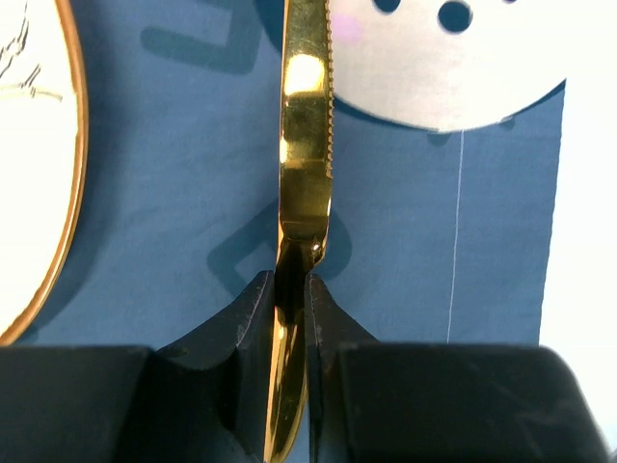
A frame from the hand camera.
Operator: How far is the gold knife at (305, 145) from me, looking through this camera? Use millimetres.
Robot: 122 mm
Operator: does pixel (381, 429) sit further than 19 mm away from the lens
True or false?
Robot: true
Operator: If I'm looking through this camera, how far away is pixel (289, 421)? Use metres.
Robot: 0.147 m
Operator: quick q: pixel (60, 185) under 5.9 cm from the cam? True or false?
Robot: false
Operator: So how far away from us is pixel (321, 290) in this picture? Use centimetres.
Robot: 12.0 cm
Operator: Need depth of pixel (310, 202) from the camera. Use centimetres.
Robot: 12.9 cm
